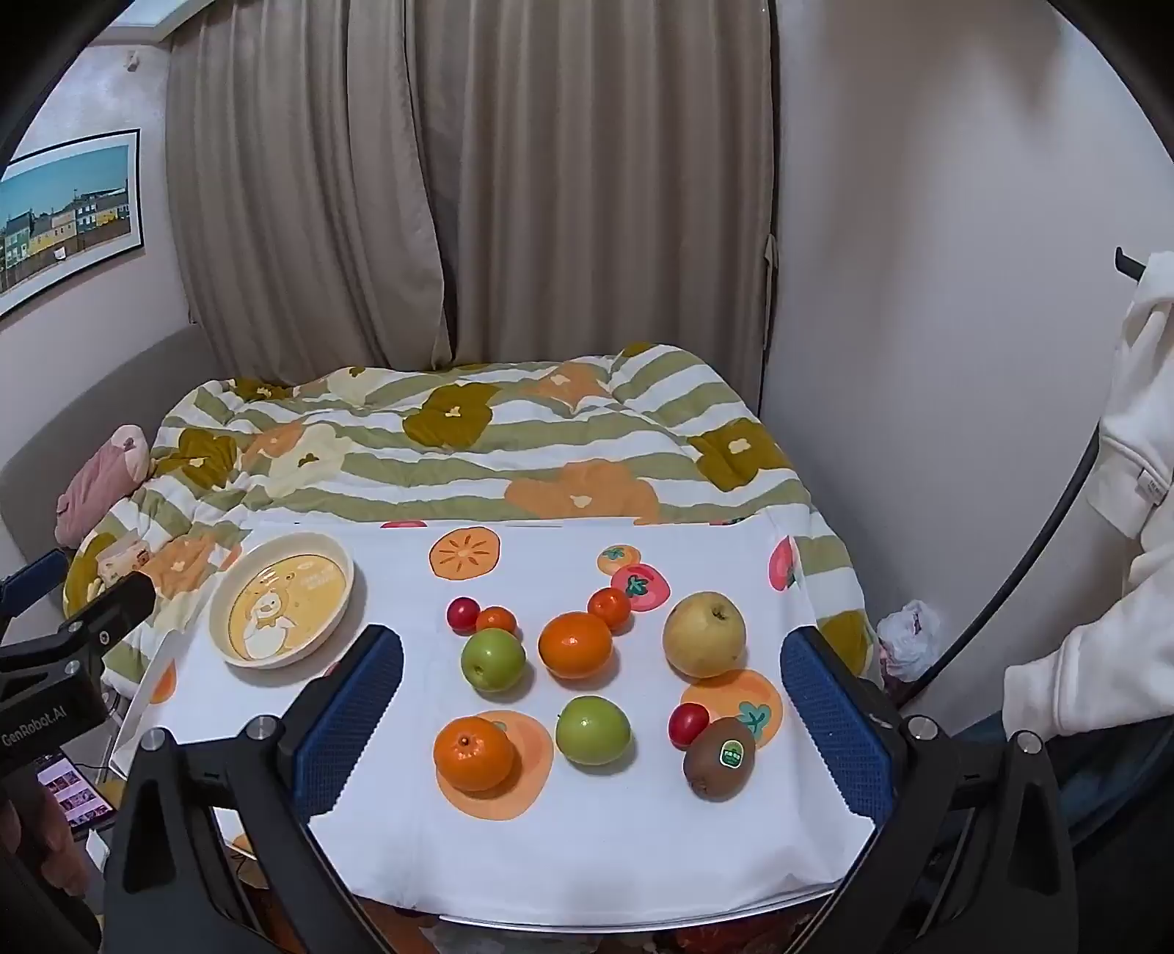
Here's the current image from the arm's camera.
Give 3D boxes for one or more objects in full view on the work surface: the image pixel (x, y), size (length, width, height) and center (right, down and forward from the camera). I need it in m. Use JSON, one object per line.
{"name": "brown kiwi", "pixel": [719, 762], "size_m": [0.057, 0.049, 0.039], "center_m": [0.096, 0.204, 0.266]}
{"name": "orange tangerine", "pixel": [474, 754], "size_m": [0.053, 0.051, 0.040], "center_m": [-0.081, 0.202, 0.273]}
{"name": "green apple", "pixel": [591, 730], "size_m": [0.047, 0.045, 0.049], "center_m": [0.004, 0.188, 0.284]}
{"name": "green apple", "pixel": [493, 660], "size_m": [0.047, 0.044, 0.047], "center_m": [-0.074, 0.154, 0.337]}
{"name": "green apple", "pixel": [704, 635], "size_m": [0.065, 0.057, 0.060], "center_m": [0.094, 0.138, 0.346]}
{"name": "orange tangerine", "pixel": [573, 645], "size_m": [0.055, 0.048, 0.047], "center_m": [-0.009, 0.145, 0.349]}

